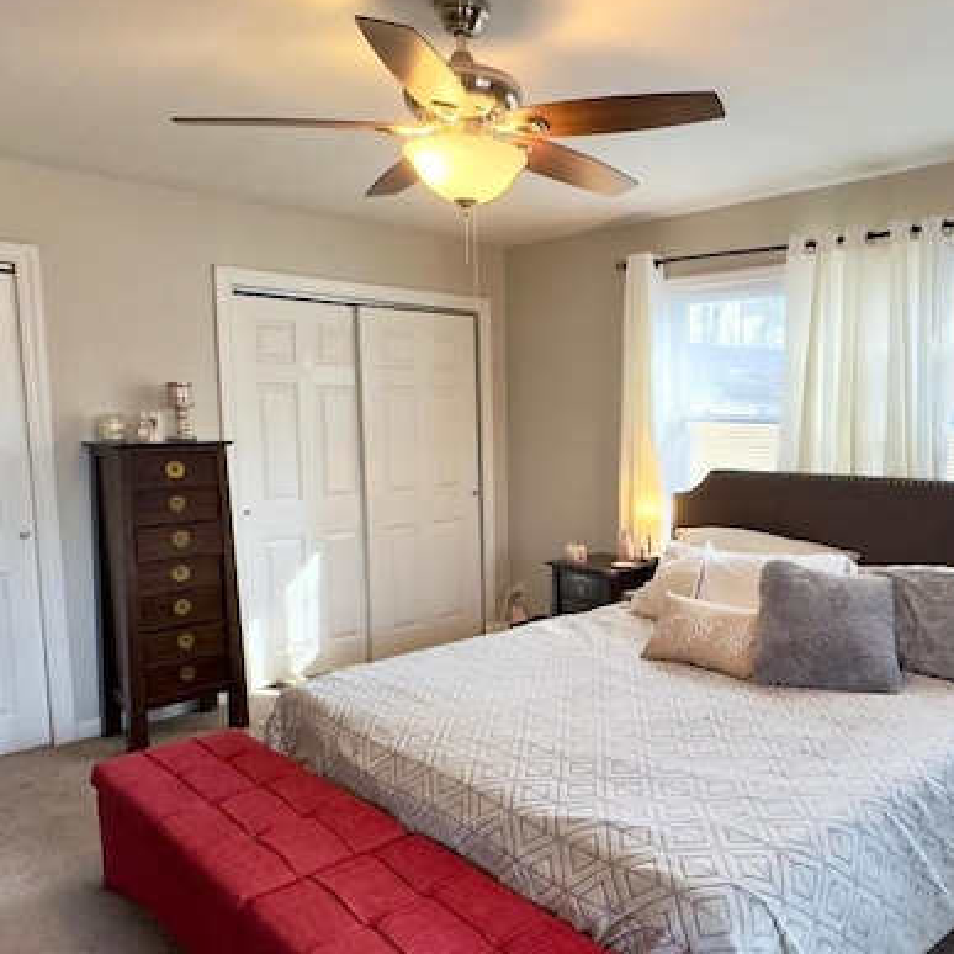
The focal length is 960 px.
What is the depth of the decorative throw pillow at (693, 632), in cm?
318.6
